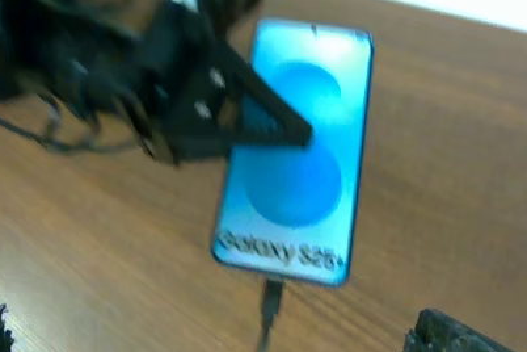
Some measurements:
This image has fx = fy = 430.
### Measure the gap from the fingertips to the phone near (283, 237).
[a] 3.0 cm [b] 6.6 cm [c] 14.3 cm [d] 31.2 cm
[c] 14.3 cm

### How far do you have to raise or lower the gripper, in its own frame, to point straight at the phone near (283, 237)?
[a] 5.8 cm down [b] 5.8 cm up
[a] 5.8 cm down

